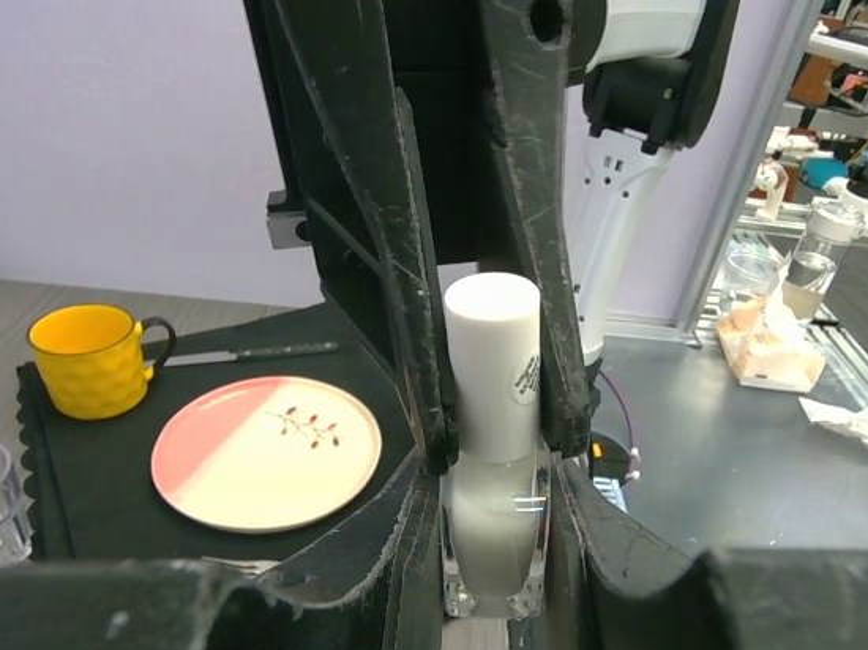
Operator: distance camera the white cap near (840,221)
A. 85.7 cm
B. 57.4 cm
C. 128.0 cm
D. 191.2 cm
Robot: A.
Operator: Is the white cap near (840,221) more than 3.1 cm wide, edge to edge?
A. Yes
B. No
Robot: A.
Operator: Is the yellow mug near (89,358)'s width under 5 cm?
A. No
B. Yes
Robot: A.
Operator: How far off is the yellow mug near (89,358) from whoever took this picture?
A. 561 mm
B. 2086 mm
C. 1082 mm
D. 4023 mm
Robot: A.
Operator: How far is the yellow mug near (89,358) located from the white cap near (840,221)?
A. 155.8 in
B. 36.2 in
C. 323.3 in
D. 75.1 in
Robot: B.
